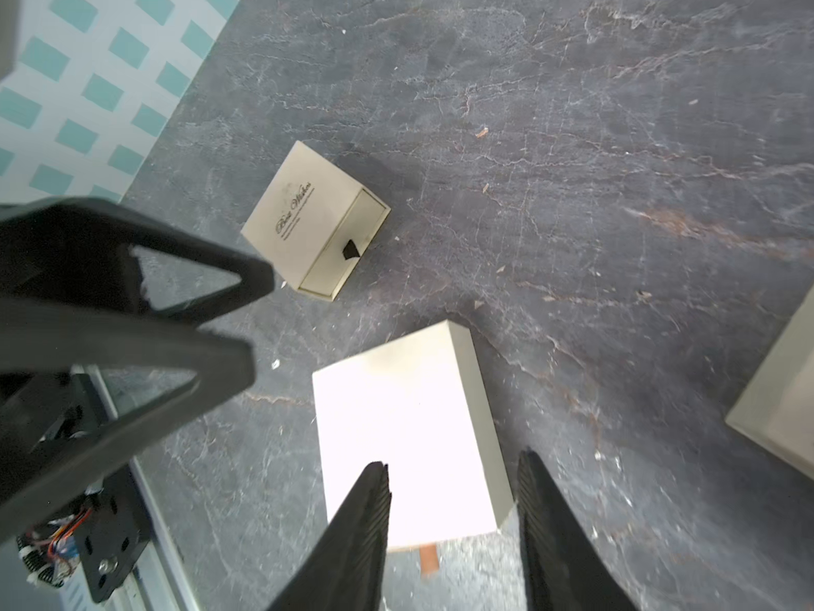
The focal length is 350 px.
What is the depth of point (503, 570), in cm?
17.8
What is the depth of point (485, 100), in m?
0.245
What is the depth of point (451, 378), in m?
0.176
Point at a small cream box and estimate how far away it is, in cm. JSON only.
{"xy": [315, 221], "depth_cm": 23.2}
